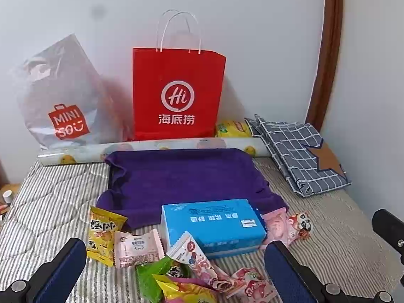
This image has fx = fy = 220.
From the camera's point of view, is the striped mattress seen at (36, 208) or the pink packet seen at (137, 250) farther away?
The striped mattress

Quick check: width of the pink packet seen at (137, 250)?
About 43 millimetres

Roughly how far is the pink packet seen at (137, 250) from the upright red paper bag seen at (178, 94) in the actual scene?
About 394 millimetres

